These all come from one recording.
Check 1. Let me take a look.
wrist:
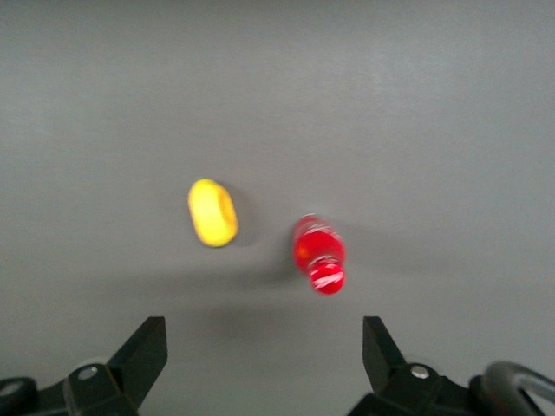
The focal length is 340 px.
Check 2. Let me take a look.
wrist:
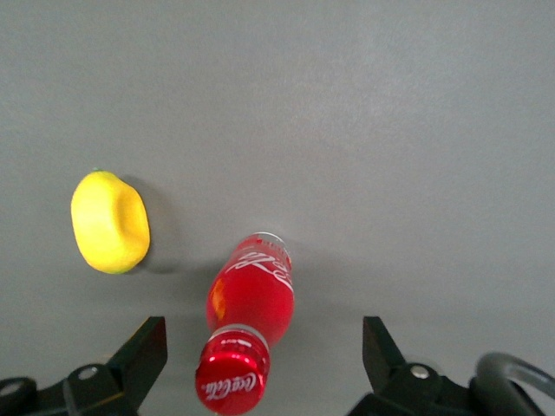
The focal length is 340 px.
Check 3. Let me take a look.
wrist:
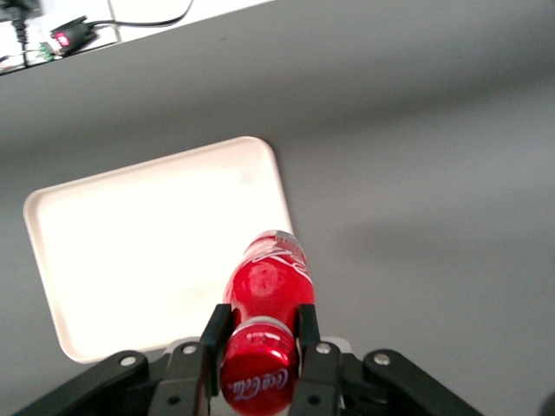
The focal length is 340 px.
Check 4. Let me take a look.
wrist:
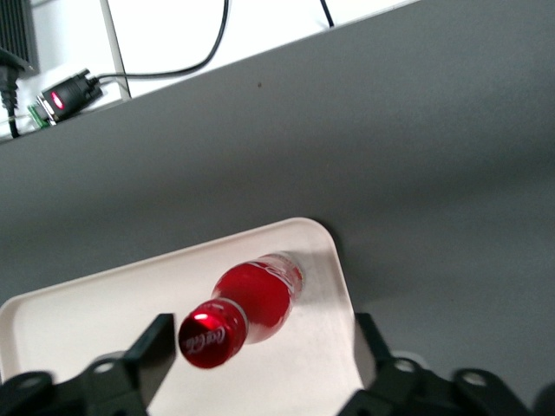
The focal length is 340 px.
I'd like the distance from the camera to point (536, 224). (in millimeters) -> 299 mm
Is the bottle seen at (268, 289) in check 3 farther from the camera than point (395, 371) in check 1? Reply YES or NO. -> YES
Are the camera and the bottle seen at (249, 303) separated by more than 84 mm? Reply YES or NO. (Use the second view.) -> YES
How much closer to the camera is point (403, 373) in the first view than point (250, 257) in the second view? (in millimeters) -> 103 mm
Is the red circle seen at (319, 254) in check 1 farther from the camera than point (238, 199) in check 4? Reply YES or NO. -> NO
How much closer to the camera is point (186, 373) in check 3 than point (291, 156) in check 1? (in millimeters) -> 326 mm
